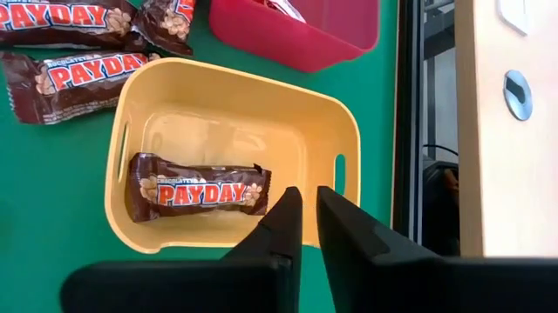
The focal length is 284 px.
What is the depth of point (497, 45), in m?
0.40
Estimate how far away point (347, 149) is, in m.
0.21
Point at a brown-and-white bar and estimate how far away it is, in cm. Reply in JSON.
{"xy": [199, 190], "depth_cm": 18.1}
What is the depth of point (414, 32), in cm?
33.0
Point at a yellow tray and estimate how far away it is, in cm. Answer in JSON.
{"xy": [234, 156], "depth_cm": 22.1}
